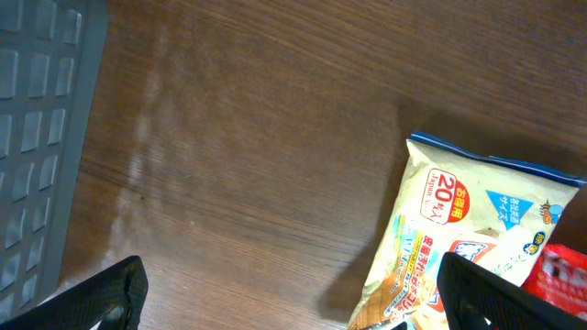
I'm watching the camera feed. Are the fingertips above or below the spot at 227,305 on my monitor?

above

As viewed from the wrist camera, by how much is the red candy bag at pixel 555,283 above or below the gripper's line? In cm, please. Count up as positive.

-11.8

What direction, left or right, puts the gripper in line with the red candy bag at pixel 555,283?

right

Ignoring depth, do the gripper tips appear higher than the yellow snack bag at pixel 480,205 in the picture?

no

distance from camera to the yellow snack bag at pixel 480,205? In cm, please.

21.4

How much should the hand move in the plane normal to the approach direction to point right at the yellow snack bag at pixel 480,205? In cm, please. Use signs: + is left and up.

-13.5, -4.8

